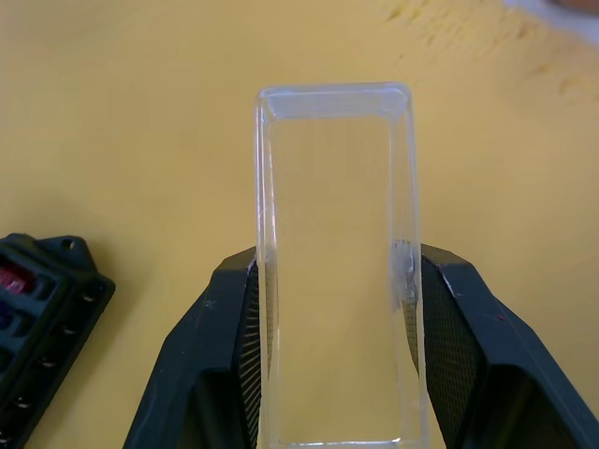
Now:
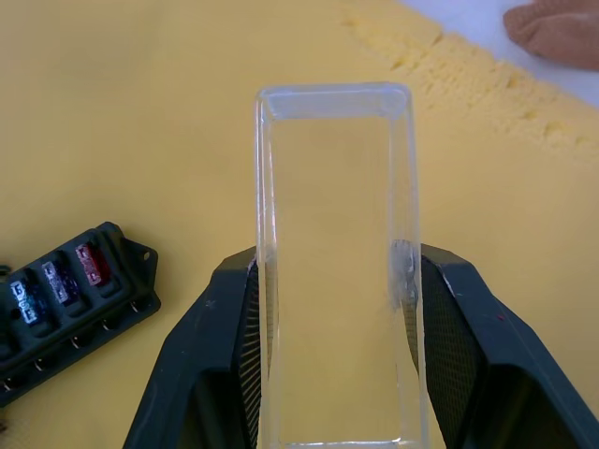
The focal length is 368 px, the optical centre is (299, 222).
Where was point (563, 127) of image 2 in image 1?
[581, 82]
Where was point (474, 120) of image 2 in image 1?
[480, 76]
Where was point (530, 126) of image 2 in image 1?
[543, 82]
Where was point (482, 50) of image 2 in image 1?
out of view
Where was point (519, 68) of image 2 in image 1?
[533, 16]
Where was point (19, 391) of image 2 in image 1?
out of view
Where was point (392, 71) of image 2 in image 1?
[389, 22]
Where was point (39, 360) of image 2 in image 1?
out of view
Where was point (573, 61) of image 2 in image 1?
out of view
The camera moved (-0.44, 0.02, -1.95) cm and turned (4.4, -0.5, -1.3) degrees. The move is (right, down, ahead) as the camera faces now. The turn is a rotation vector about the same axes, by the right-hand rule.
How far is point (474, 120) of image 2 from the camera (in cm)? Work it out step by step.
In image 1: (480, 76)
Lens distortion: small
Corrected for the turn = (480, 76) rotated by (-4.4, 0.5, 1.3) degrees = (482, 111)
Parallax in y = 111 - 120 = -9 px, too small to triangulate
Depth by eye ~ 21.8 cm
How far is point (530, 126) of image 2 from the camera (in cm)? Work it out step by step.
In image 1: (543, 82)
Lens distortion: small
Corrected for the turn = (543, 82) rotated by (-4.4, 0.5, 1.3) degrees = (544, 118)
Parallax in x = 544 - 530 = 14 px
Pixels from centre = 544 - 299 = 245 px
Depth = (focal length * move right - pixels from centre * move ahead) / parallax = (368 * (-0.44) - 245 * (-1.95)) / 14 = (-161.92 - (-477.75)) / 14 = 315.83 / 14 = 22.6 cm
